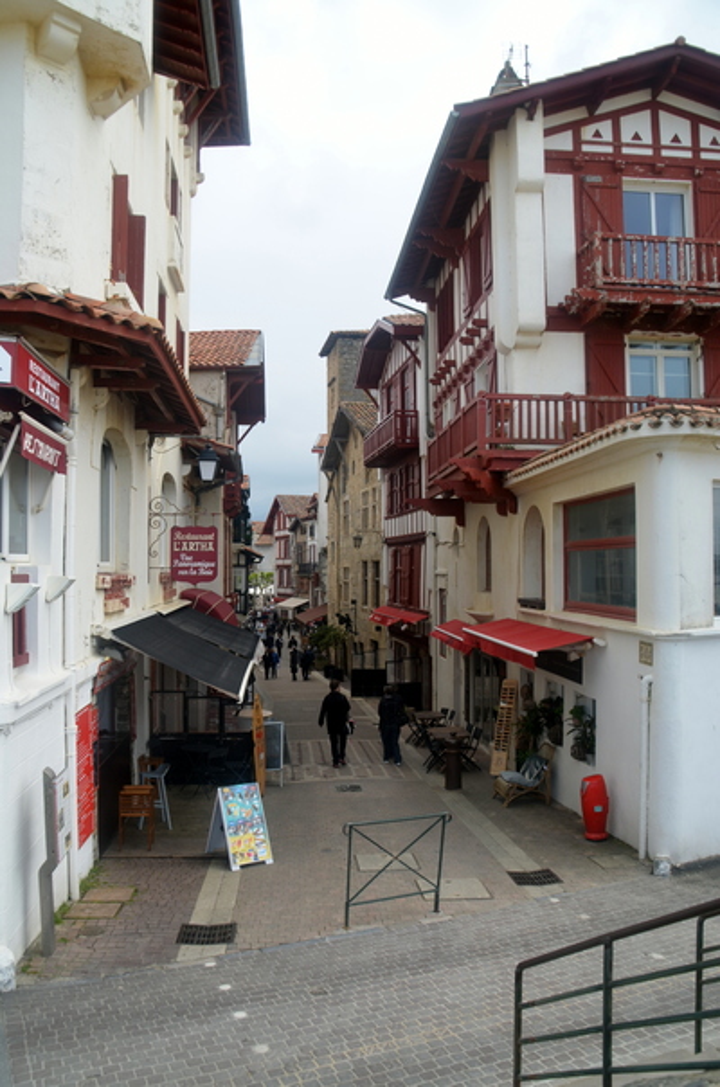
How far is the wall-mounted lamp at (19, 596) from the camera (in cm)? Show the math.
Endpoints: (6, 588), (39, 588)
Physical size ≈ 26.3 cm
Size in pixels = 39 - 6 = 33 px
Focal length ≈ 860 px
Depth = focal length * physical size / size in pixels = 860 * 26.3 / 33 = 685.4 cm
